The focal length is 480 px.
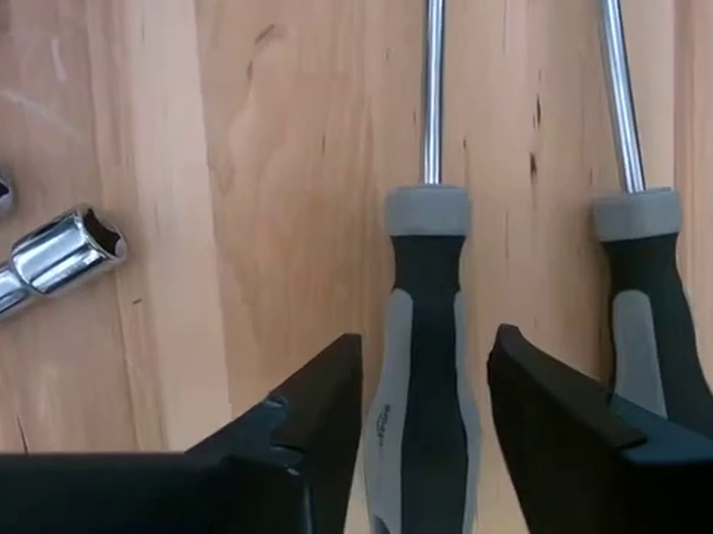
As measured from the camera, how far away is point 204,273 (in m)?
0.130

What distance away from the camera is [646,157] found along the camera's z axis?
13.6cm

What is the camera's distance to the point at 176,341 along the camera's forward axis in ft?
0.429

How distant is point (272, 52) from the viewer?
12.5cm

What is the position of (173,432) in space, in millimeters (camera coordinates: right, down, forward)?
(-50, 45, 133)

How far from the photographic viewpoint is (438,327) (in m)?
0.117

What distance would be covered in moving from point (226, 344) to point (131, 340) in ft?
0.081

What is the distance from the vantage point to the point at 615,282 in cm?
12.4

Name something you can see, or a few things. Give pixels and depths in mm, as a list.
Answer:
- grey-and-black screwdriver (422,341): 116 mm

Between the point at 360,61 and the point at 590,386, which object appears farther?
the point at 360,61

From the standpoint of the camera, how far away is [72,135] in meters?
0.124

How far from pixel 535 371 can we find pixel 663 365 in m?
0.059

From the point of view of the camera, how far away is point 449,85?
5.09 inches

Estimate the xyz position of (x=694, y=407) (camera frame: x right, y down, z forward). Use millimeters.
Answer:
(85, 35, 115)

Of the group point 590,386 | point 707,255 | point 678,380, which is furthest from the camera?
point 707,255

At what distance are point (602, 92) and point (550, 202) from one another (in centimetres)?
3.4

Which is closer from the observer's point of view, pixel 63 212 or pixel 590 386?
pixel 590 386

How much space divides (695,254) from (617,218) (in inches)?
1.59
